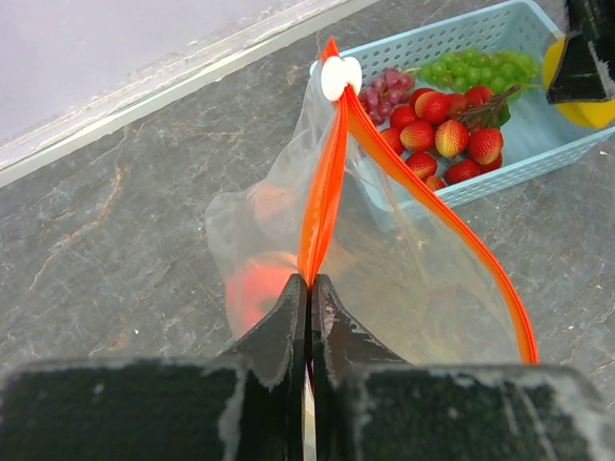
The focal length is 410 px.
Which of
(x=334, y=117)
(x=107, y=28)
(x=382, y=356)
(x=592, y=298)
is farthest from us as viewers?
(x=107, y=28)

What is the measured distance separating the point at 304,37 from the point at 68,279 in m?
0.454

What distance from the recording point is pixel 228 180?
51.6 centimetres

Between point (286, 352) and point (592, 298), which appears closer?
point (286, 352)

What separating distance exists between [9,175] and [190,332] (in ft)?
1.081

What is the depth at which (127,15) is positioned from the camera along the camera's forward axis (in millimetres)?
497

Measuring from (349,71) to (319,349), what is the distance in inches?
3.97

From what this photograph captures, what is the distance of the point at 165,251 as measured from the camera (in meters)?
0.485

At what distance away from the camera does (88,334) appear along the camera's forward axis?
453 millimetres

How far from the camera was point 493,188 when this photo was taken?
0.466m

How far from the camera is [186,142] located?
1.776 feet

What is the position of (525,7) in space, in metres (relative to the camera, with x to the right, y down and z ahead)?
(0.269, -0.275, 0.494)

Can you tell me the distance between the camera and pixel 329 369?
69 mm

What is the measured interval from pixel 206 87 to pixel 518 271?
0.467 metres

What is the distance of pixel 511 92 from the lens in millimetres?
406

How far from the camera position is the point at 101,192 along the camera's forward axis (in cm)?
51.9

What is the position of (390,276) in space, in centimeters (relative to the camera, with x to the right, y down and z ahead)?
(9.0, 5.0, 44.2)

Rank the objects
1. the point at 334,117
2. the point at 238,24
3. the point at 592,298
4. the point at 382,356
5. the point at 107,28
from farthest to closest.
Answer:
1. the point at 238,24
2. the point at 107,28
3. the point at 592,298
4. the point at 334,117
5. the point at 382,356

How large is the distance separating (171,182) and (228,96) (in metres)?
0.147

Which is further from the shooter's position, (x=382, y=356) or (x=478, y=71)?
(x=478, y=71)

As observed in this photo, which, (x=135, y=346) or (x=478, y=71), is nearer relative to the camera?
(x=135, y=346)

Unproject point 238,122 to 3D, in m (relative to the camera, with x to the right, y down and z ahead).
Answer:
(-0.092, -0.144, 0.549)

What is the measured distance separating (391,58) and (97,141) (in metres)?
0.399
